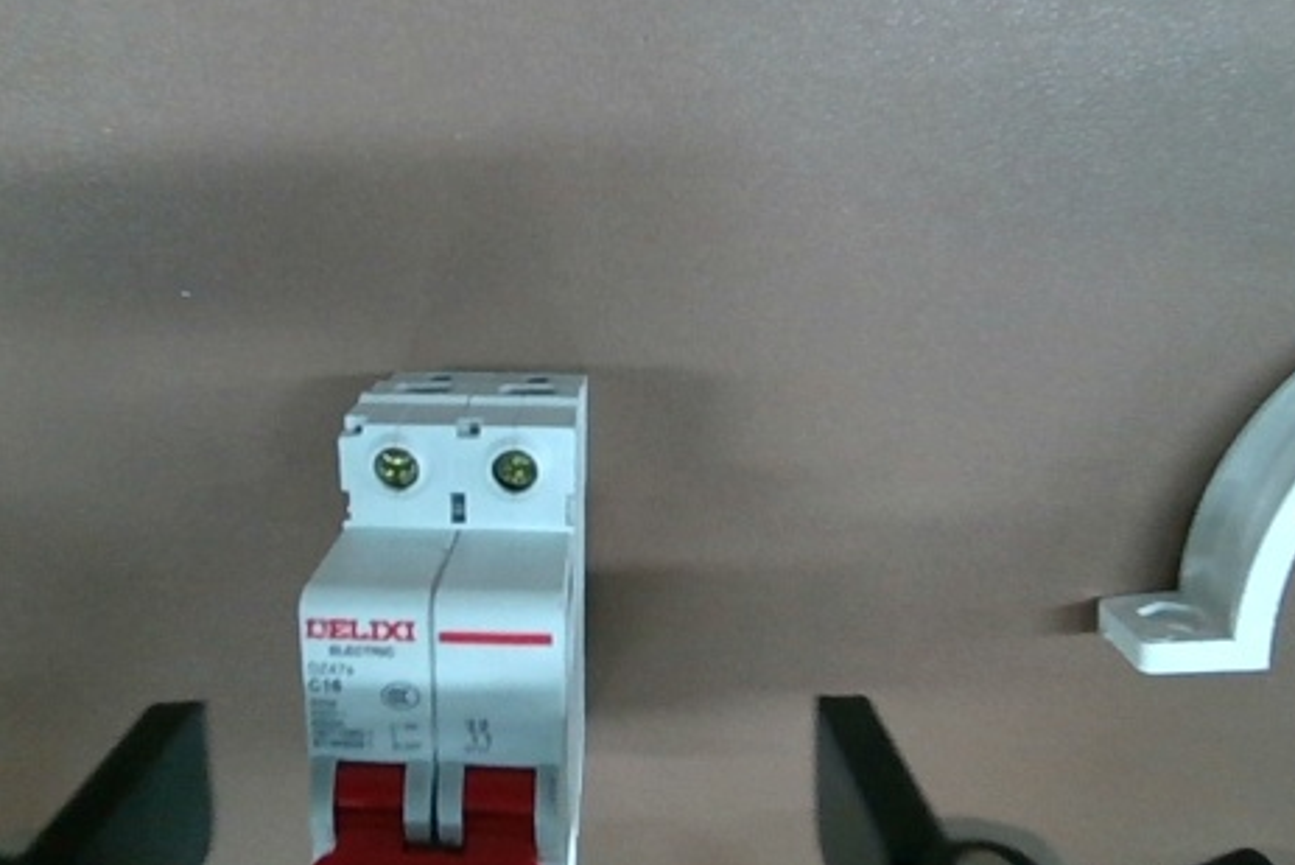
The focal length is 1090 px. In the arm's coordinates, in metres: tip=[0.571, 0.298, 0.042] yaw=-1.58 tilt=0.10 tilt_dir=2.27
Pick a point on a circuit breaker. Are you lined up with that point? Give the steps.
Circuit breaker: pixel (446, 636)
Spot straight below the gripper: (511, 723)
Gap right in the picture: about -0.004 m
Gap up in the picture: about 0.024 m
Picture right, in the arm's axes = (cos(yaw), sin(yaw)) = (cos(-1.58), sin(-1.58)) = (-0.009, -1.000)
Picture up, in the arm's axes = (-sin(yaw), cos(yaw)) = (1.000, -0.009)
Move = gap right * picture right + gap up * picture up = -0.004 * (-0.009, -1.000) + 0.024 * (1.000, -0.009) = (0.024, 0.004) m
Target = tip + move = (0.571, 0.298) + (0.024, 0.004) = (0.595, 0.302) m
Length of the move = sqrt(0.024^2 + 0.004^2) = 0.024 m
Lined up (within 0.02 m)? 0.024 >= 0.02, so no
